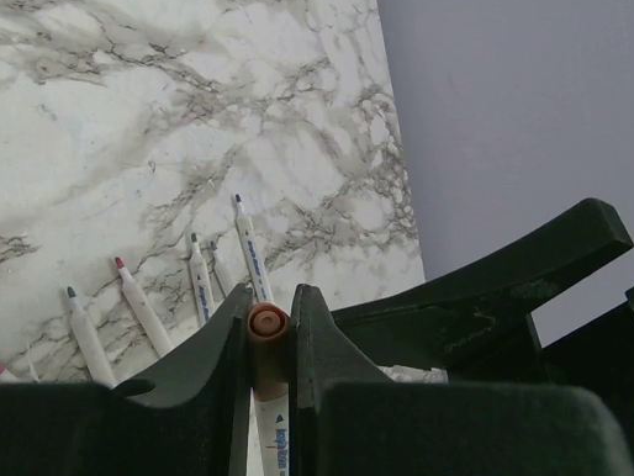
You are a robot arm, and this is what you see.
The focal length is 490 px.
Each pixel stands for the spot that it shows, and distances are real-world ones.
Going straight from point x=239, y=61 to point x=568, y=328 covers 22.5 inches.
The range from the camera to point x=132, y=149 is 13.1 inches.
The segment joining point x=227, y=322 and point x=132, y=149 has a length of 10.4 inches.
